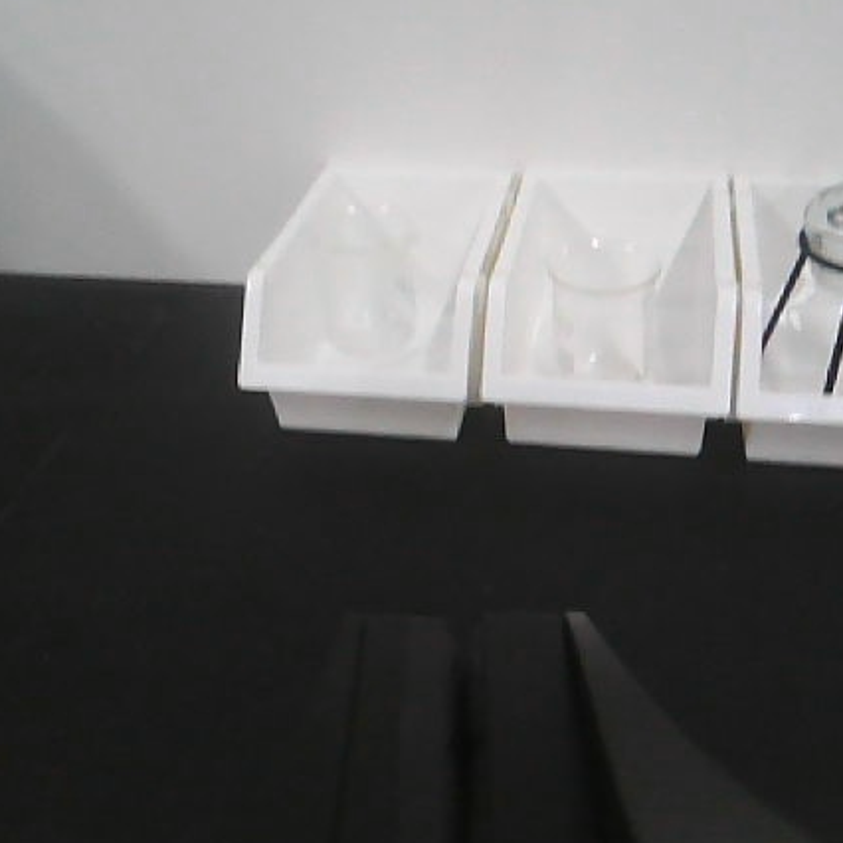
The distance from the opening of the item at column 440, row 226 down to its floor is 4.2 inches.
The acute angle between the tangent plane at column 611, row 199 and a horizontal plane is 82°.
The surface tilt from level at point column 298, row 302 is 87°.
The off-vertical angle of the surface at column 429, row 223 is 20°.
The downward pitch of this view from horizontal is 37°.
